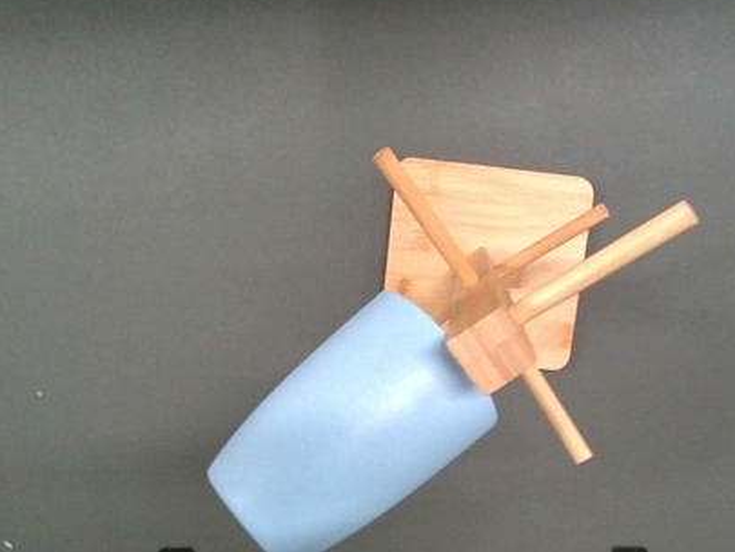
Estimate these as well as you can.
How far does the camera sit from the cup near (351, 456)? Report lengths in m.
0.269 m
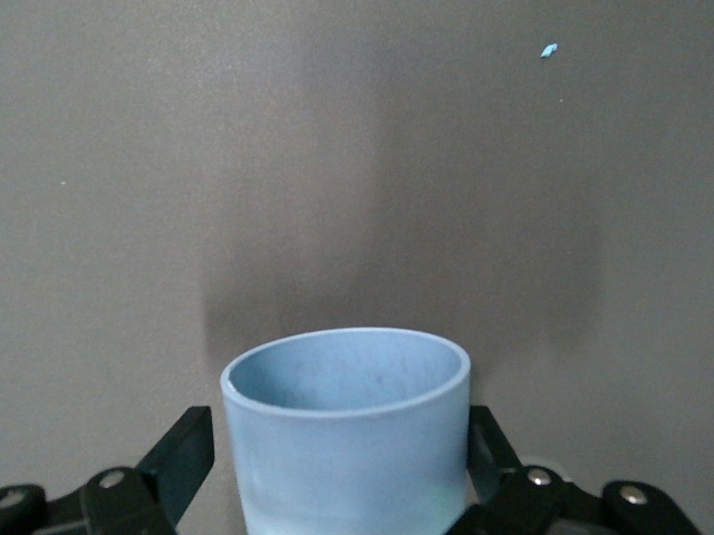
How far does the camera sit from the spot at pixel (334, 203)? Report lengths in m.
0.175 m
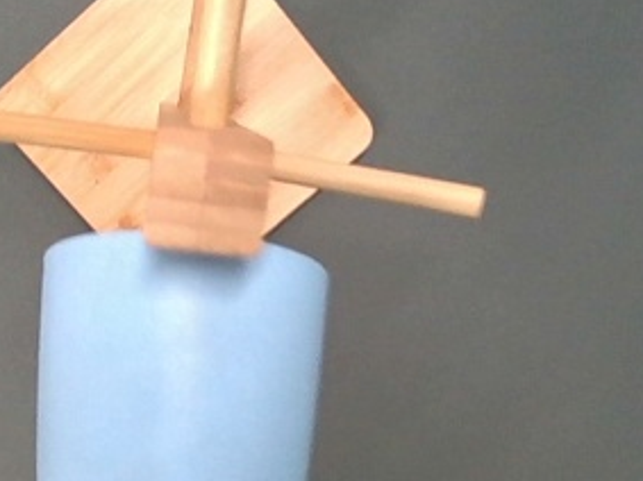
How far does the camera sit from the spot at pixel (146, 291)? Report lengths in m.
0.198 m
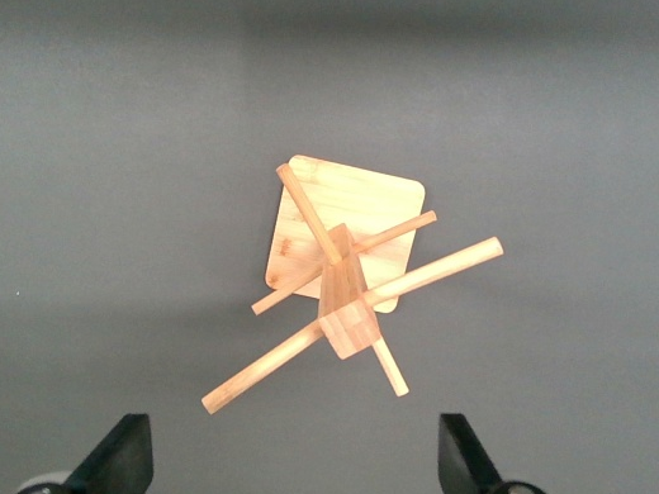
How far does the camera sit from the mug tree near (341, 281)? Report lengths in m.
0.303 m
